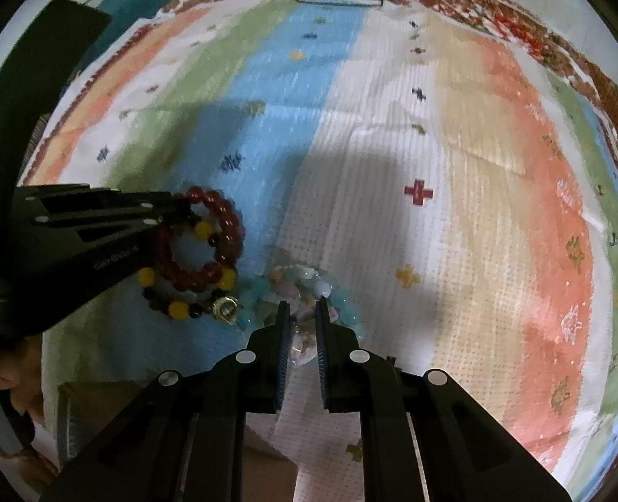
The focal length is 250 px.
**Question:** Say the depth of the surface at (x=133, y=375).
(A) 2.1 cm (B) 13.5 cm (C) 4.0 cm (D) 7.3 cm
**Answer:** (B) 13.5 cm

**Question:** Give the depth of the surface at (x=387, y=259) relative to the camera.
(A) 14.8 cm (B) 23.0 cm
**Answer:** (A) 14.8 cm

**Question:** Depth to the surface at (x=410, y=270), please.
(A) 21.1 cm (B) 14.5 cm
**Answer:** (B) 14.5 cm

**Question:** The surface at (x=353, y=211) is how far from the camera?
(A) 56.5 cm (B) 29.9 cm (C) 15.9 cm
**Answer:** (C) 15.9 cm

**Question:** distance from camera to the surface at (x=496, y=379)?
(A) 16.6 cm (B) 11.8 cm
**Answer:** (B) 11.8 cm

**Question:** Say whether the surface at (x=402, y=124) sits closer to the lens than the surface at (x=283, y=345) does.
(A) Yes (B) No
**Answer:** (B) No

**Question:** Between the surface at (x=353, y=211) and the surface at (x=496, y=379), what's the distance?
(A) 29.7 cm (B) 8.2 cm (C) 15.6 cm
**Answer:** (C) 15.6 cm

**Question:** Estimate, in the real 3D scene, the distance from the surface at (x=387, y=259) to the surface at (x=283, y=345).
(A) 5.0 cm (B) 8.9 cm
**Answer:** (B) 8.9 cm

